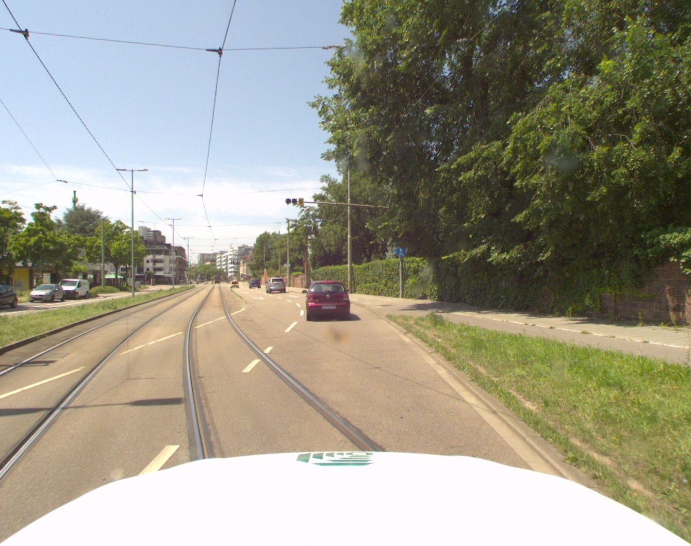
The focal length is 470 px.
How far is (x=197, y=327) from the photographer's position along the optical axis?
1574cm

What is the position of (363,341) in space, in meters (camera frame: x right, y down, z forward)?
(0.41, 1.67, 11.56)

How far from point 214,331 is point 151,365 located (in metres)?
5.88

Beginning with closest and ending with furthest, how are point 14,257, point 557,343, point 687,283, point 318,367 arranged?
point 318,367 → point 557,343 → point 687,283 → point 14,257

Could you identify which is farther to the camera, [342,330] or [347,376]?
[342,330]

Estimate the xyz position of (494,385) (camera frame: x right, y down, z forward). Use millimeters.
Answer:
(2006, 1508, 6486)

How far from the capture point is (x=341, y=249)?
54.4 m

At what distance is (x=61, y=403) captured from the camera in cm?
608

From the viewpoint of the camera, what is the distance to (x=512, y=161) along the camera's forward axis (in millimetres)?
13433

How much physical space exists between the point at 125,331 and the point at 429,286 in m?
15.6

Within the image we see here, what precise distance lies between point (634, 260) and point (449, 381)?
8841 millimetres

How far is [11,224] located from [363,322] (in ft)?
81.9

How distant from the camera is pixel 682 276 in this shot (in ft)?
39.3

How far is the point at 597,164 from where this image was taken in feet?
40.1

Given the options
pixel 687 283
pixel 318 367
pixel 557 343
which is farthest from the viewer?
pixel 687 283

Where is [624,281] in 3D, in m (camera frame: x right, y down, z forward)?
(7.82, 0.23, 13.56)

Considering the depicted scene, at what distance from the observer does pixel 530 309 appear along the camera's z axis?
686 inches

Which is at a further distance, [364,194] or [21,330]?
[364,194]

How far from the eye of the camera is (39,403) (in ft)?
19.9

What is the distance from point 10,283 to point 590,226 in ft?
228

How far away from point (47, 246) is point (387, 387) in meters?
47.6

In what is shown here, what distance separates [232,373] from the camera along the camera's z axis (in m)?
7.81

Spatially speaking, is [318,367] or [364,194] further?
[364,194]
